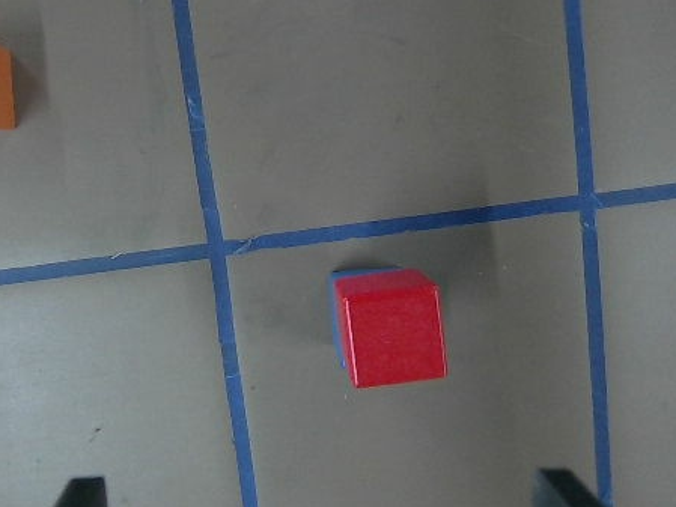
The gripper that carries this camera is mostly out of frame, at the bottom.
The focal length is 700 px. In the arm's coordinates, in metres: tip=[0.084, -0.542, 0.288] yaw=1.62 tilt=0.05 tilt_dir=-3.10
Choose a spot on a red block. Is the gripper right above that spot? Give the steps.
Red block: pixel (389, 334)
Spot straight below the gripper: (284, 297)
Offset right in the picture ≈ 0.052 m
Offset up in the picture ≈ -0.007 m
Picture right, in the arm's axes = (cos(yaw), sin(yaw)) = (cos(1.62), sin(1.62)) = (-0.049, 0.999)
Picture up, in the arm's axes = (-sin(yaw), cos(yaw)) = (-0.999, -0.049)
Move = offset right * picture right + offset up * picture up = 0.052 * (-0.049, 0.999) + (-0.007) * (-0.999, -0.049) = (0.004, 0.052) m
New position = tip + move = (0.084, -0.542) + (0.004, 0.052) = (0.088, -0.490) m
Length of the move = sqrt(0.004^2 + 0.052^2) = 0.052 m
Lined up (within 0.02 m)? 0.052 >= 0.02, so no
